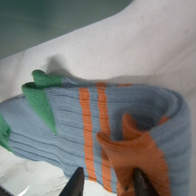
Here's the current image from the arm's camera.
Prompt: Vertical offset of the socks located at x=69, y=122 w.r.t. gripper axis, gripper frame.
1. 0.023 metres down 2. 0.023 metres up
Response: 2.

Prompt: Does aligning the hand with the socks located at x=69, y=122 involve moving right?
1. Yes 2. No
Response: 2.

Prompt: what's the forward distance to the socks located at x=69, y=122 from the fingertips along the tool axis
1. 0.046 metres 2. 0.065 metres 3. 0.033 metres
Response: 3.

